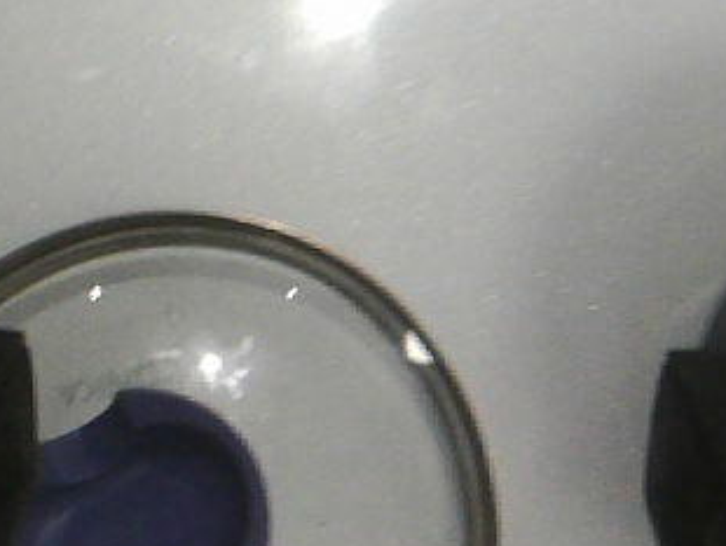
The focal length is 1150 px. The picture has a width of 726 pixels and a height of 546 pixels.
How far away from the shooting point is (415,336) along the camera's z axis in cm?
31.2

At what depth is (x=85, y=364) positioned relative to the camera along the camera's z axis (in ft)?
1.037

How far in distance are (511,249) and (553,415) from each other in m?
0.047

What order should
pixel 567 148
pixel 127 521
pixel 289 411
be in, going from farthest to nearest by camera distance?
1. pixel 567 148
2. pixel 289 411
3. pixel 127 521

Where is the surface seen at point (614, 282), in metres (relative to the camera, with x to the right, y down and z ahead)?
(0.070, 0.002, 0.325)

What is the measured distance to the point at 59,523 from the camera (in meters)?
0.254

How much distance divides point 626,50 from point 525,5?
33mm

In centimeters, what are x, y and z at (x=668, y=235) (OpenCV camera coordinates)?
(8.7, -1.1, 32.9)

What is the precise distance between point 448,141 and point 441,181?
13 mm

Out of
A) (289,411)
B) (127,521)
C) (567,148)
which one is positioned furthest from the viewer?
(567,148)

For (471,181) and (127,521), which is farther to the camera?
(471,181)

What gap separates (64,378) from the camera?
0.315 m

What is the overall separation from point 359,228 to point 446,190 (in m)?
0.028

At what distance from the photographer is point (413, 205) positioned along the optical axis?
330 millimetres

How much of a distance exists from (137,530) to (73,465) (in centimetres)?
2.0

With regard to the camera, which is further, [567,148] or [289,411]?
[567,148]

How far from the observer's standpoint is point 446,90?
33.9 centimetres

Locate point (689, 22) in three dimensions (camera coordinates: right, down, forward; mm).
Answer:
(99, -76, 345)

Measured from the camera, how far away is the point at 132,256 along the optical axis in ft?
1.061

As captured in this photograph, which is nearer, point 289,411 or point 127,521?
point 127,521

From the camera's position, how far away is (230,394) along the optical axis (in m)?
0.314

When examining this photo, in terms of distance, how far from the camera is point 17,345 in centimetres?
10.4

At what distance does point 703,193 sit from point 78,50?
0.189 m
